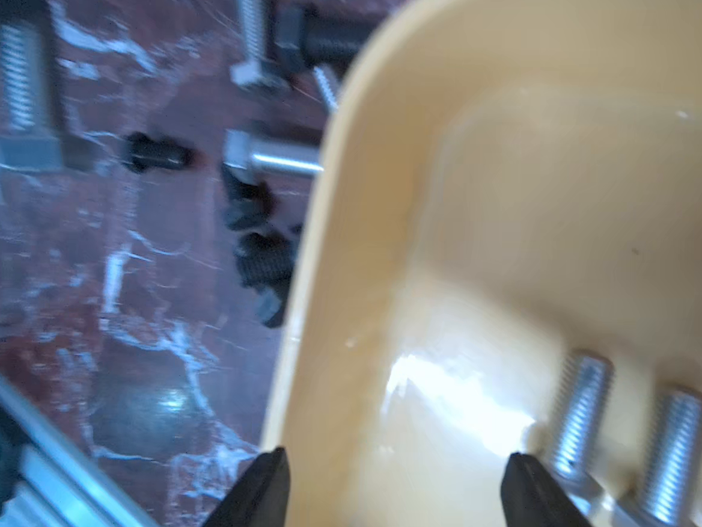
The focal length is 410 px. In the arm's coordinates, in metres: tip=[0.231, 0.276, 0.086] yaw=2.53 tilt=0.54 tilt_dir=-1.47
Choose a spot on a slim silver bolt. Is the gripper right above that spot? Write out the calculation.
Slim silver bolt: pixel (255, 74)
Where the gripper would land: (460, 363)
Offset right in the picture ≈ -0.086 m
Offset up in the picture ≈ 0.110 m
Picture right, in the arm's axes = (cos(yaw), sin(yaw)) = (cos(2.53), sin(2.53)) = (-0.819, 0.574)
Picture up, in the arm's axes = (-sin(yaw), cos(yaw)) = (-0.574, -0.819)
Move = offset right × picture right + offset up × picture up = -0.086 × (-0.819, 0.574) + 0.110 × (-0.574, -0.819) = (0.007, -0.139) m
Target = tip + move = (0.231, 0.276) + (0.007, -0.139) = (0.238, 0.137) m
Length of the move = √(0.007² + (-0.139)²) = 0.139 m
Lined up (within 0.02 m)? 0.139 ≥ 0.02, so no
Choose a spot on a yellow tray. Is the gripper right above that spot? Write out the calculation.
Yellow tray: pixel (652, 156)
Where the gripper would land: (460, 363)
Offset right in the picture ≈ 0.063 m
Offset up in the picture ≈ 0.074 m
Picture right, in the arm's axes = (cos(yaw), sin(yaw)) = (cos(2.53), sin(2.53)) = (-0.819, 0.574)
Picture up, in the arm's axes = (-sin(yaw), cos(yaw)) = (-0.574, -0.819)
Move = offset right × picture right + offset up × picture up = 0.063 × (-0.819, 0.574) + 0.074 × (-0.574, -0.819) = (-0.094, -0.024) m
Target = tip + move = (0.231, 0.276) + (-0.094, -0.024) = (0.137, 0.252) m
Length of the move = √((-0.094)² + (-0.024)²) = 0.097 m
Lined up (within 0.02 m)? 0.097 ≥ 0.02, so no
